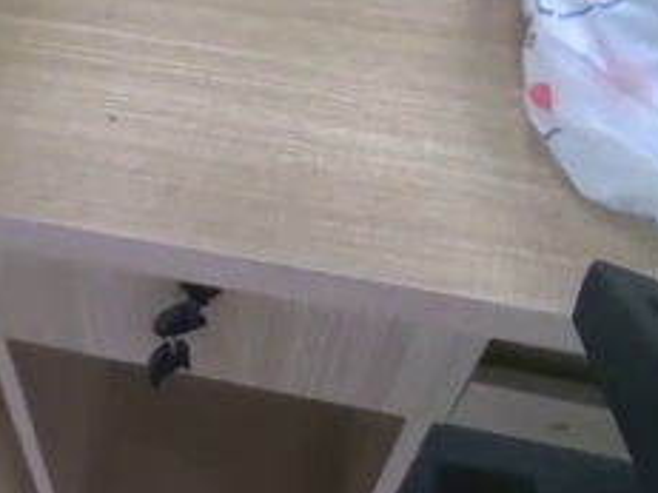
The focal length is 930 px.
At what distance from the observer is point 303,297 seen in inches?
17.46

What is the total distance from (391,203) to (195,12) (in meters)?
0.161

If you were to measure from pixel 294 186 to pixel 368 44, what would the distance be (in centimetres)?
11.0

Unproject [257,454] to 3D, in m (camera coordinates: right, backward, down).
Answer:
(-0.079, -0.999, 0.224)

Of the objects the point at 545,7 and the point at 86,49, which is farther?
the point at 86,49

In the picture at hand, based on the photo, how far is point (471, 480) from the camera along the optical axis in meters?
1.151

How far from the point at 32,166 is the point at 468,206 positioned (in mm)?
208

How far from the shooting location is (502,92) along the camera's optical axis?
51.6cm

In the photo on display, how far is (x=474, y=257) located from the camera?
44.7cm

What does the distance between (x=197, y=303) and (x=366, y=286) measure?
0.278 ft

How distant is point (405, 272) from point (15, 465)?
1.664 ft

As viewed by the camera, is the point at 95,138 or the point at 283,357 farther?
the point at 283,357

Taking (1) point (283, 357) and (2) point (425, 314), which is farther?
(1) point (283, 357)

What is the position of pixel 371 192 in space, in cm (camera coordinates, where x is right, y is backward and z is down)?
(1.7, -46.1, -2.5)

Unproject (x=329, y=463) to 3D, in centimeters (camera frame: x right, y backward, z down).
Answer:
(-0.4, -100.9, 23.3)

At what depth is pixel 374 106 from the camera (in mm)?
496

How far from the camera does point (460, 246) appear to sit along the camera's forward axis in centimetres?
44.9

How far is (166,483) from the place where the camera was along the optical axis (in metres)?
0.963

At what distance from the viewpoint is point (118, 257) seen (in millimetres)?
435

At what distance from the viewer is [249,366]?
1.738 feet

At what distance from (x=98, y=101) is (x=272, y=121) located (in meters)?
0.089
